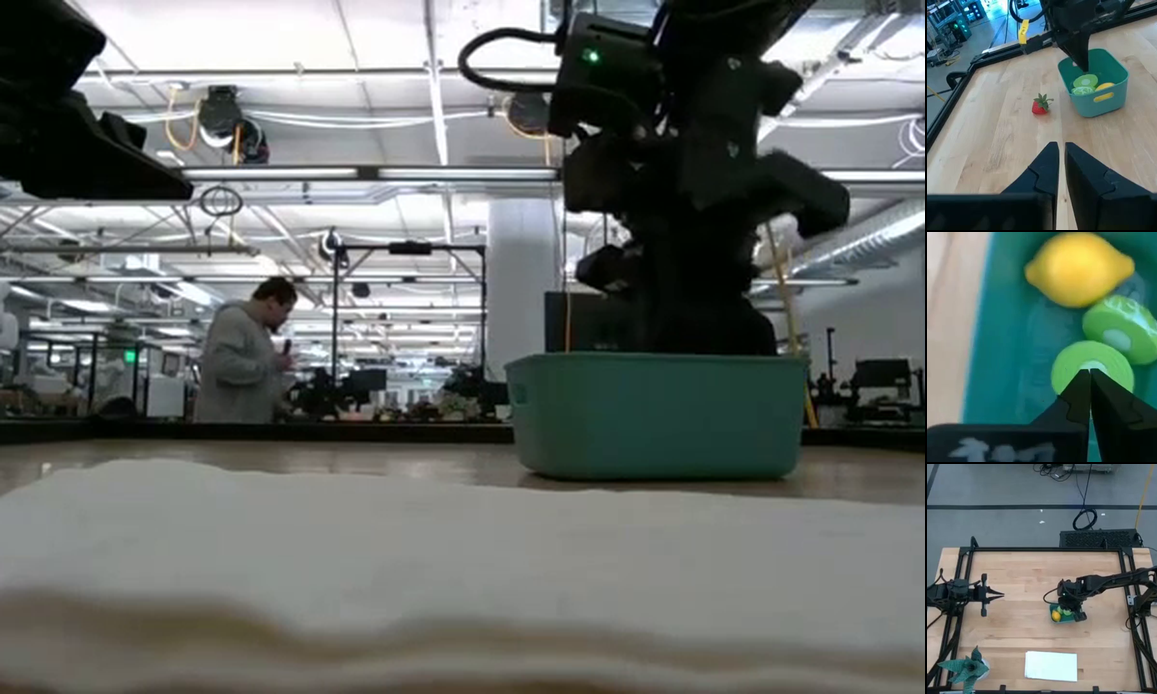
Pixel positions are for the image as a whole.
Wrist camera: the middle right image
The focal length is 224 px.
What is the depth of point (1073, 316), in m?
0.157
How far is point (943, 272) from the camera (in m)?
0.163
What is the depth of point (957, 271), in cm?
16.2
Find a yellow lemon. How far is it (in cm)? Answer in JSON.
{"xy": [1077, 267], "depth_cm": 11.7}
